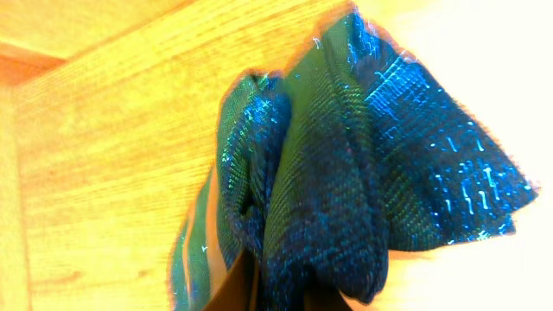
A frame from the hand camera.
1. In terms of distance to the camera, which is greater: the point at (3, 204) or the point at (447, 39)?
The point at (3, 204).
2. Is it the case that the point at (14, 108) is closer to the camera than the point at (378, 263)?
Nope.
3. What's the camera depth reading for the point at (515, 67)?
Approximately 17.3 cm.
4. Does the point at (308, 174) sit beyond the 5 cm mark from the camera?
Yep.
